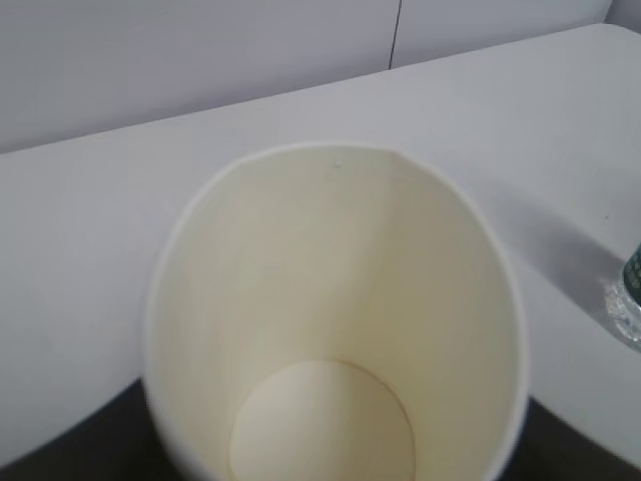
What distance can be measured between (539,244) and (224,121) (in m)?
0.26

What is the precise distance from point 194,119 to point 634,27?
24.31 inches

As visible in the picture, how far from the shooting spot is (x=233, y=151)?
38.2 cm

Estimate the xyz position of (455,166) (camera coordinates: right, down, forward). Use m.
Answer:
(0.106, -0.045, 0.388)

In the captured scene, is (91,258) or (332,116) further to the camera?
(332,116)

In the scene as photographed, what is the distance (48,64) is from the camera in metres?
0.35

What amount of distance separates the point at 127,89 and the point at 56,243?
0.15m

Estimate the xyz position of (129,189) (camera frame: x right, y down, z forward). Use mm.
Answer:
(-131, -23, 340)

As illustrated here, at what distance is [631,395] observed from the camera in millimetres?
251

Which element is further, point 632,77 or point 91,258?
point 632,77

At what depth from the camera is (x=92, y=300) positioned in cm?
26.9

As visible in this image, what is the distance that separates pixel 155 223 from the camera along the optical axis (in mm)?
317

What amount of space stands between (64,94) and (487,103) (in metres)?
0.36

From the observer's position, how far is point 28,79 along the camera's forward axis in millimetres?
350

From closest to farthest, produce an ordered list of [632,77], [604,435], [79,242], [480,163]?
[604,435] < [79,242] < [480,163] < [632,77]

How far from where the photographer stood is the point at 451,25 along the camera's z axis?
0.54m

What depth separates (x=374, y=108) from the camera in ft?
1.47

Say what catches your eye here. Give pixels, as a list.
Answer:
- cup (331,332)
